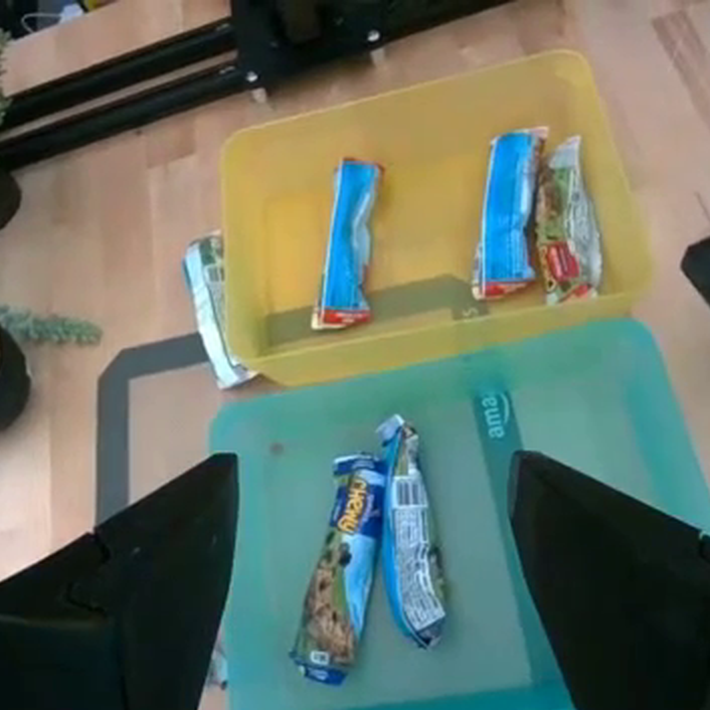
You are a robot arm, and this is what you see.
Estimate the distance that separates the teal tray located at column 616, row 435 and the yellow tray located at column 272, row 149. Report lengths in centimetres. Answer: My estimate is 30.8 centimetres.
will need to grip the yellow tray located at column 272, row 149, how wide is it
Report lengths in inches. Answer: Maybe 10.3 inches.
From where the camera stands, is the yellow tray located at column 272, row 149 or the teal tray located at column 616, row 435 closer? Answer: The teal tray is in front.
